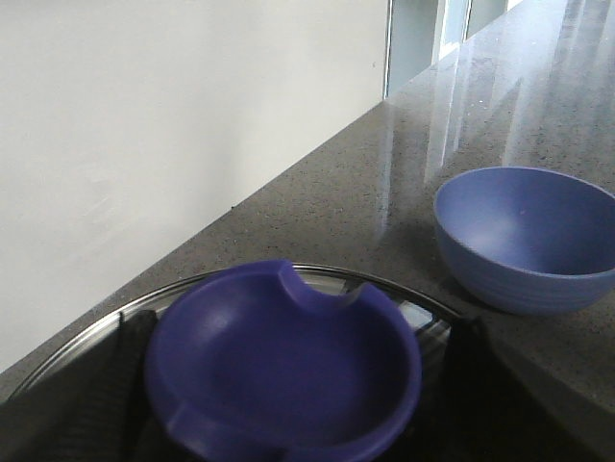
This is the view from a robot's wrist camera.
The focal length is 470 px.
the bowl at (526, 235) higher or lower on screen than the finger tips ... higher
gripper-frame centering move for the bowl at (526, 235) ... 8in right, 4in down
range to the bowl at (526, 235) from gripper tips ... 15in
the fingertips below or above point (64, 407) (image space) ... above
